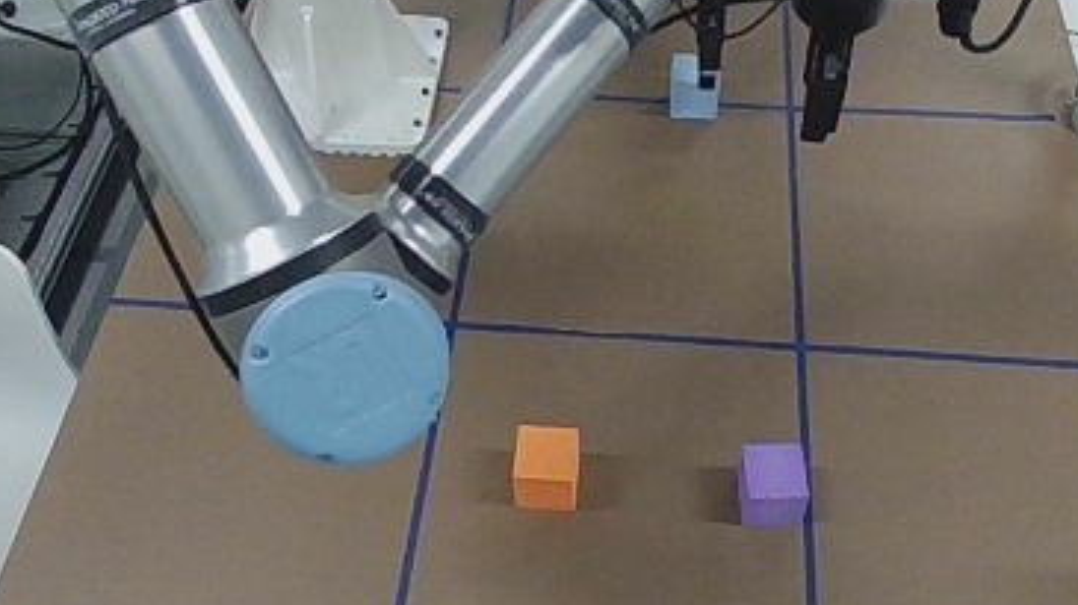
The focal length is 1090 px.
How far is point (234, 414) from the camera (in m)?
1.182
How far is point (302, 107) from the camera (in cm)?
142.9
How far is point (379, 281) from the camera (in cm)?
61.0
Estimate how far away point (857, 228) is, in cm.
133.6
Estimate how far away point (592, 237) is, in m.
1.326
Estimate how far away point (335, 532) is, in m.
1.098
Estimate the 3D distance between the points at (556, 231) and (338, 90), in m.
0.358
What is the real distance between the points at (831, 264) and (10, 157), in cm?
193.4
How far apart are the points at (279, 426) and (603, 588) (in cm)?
52.0
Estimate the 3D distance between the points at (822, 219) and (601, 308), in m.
0.309
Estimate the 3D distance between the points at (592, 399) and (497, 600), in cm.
24.8
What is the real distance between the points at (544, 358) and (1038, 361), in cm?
55.2
